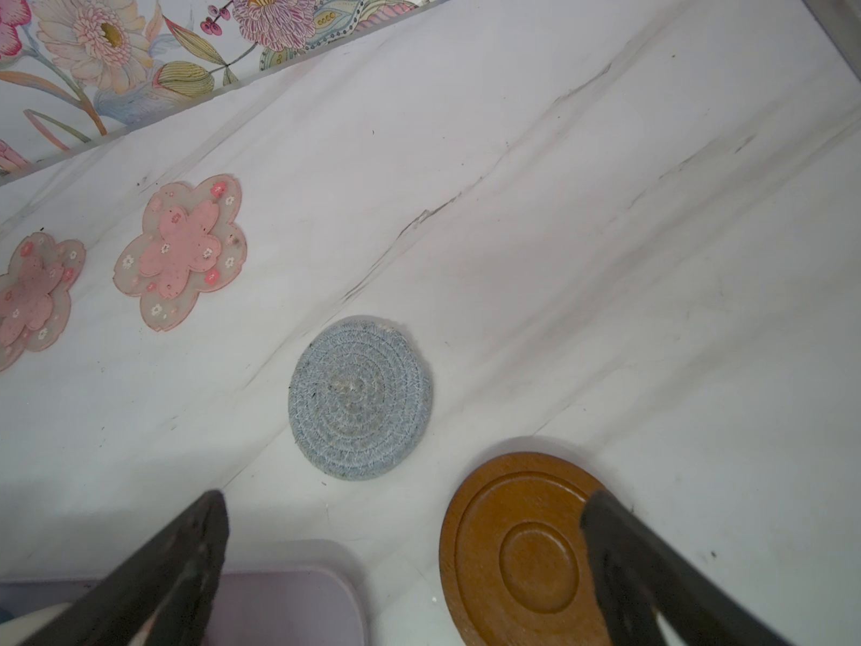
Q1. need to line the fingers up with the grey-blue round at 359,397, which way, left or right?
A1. left

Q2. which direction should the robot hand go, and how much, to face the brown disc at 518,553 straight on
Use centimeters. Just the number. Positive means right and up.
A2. (6.8, -12.1)

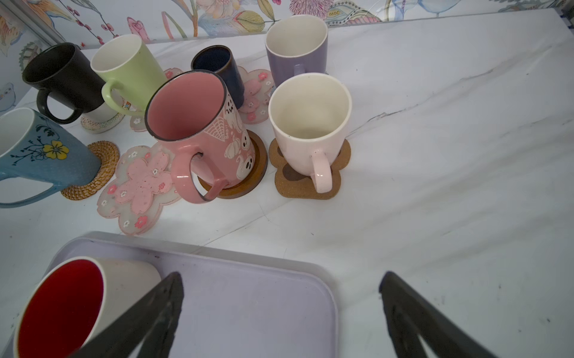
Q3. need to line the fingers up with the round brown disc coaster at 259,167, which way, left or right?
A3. left

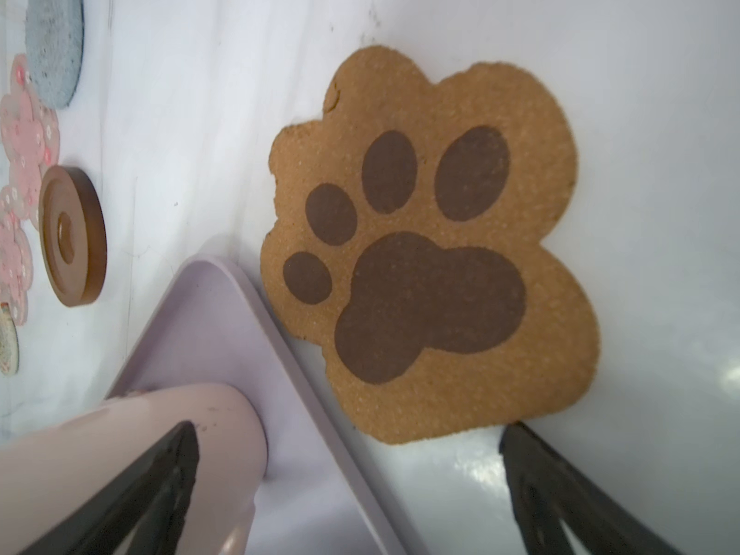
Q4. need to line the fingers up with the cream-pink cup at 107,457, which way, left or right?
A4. left

